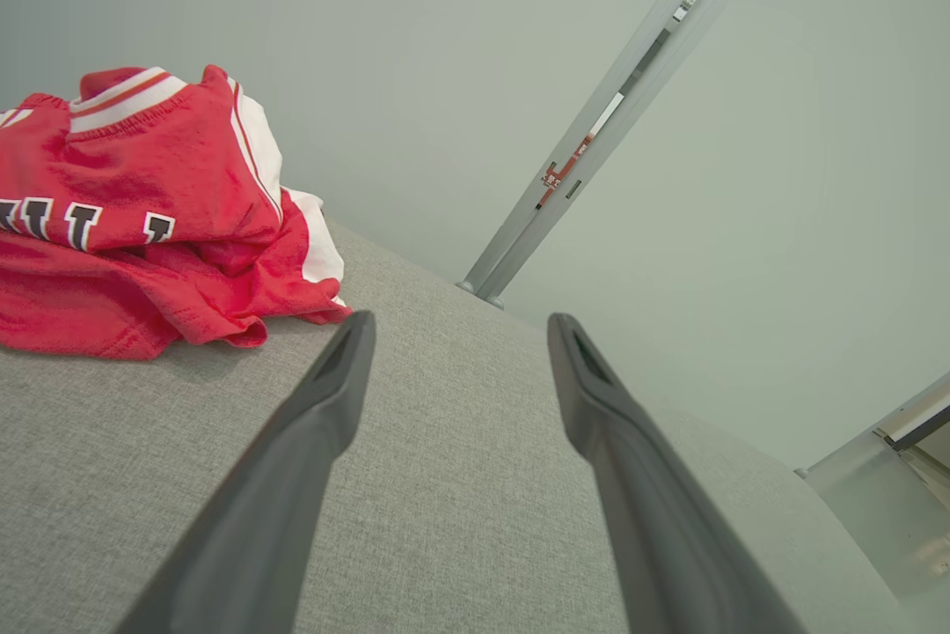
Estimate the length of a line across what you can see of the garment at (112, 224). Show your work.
Physical size ≈ 14.8 cm
Endpoints: (95, 73), (127, 358)
Size in pixels = √((127 - 95)² + (358 - 73)²) = 287 px
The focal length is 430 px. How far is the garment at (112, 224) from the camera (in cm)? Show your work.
Distance = focal length · physical size / size in pixels = 430 · 14.8 / 287 = 22.2 cm
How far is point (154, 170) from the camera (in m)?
0.21
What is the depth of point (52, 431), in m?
0.18
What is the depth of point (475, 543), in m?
0.24
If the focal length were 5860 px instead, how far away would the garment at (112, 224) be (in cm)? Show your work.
Distance = focal length · physical size / size in pixels = 5860 · 14.8 / 287 = 302.2 cm
